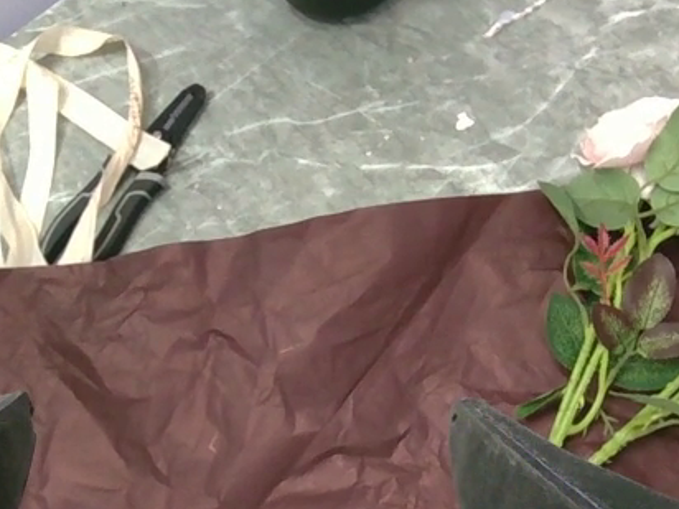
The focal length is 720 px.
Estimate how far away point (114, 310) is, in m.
0.452
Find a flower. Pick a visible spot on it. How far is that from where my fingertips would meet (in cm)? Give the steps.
Where the fingertips would meet: pixel (235, 414), depth: about 14.9 cm
Flower: pixel (617, 142), depth: about 36.1 cm
Ahead = object depth - fingertip depth = 36.1 - 14.9 = 21.2 cm
Right of the fingertips: about 18.5 cm
Down from the fingertips: about -11.1 cm
Total distance = sqrt(ahead^2 + right^2 + down^2) = sqrt(21.2^2 + 18.5^2 + (-11.1)^2) = 30.2 cm
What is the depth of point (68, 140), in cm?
54.9
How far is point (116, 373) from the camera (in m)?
0.443
